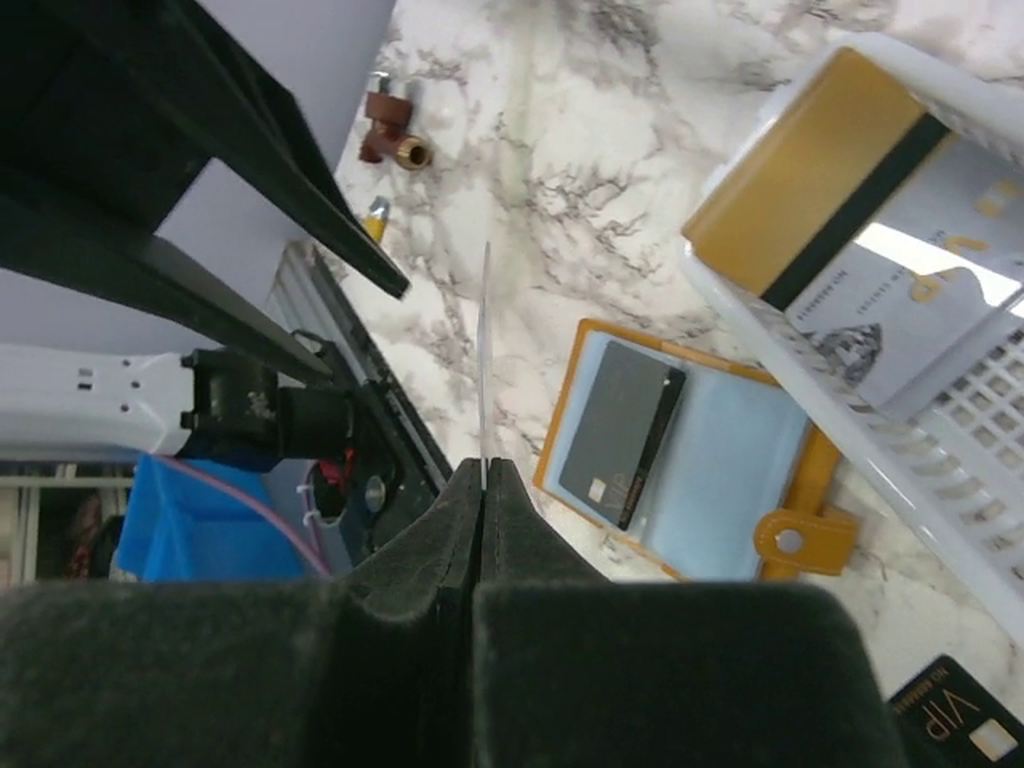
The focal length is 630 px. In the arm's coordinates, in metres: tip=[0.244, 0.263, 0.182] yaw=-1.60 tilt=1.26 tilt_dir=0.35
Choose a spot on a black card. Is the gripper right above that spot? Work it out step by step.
Black card: pixel (623, 436)
Going straight down, the gripper lands at: (795, 488)
Offset right in the picture ≈ -0.086 m
Offset up in the picture ≈ 0.031 m
Picture right, in the arm's axes = (cos(yaw), sin(yaw)) = (cos(-1.60), sin(-1.60)) = (-0.029, -1.000)
Picture up, in the arm's axes = (-sin(yaw), cos(yaw)) = (1.000, -0.029)
Move = offset right × picture right + offset up × picture up = -0.086 × (-0.029, -1.000) + 0.031 × (1.000, -0.029) = (0.033, 0.085) m
Target = tip + move = (0.244, 0.263) + (0.033, 0.085) = (0.277, 0.348) m
Length of the move = √(0.033² + 0.085²) = 0.091 m
Lined up (within 0.02 m)? 0.091 ≥ 0.02, so no
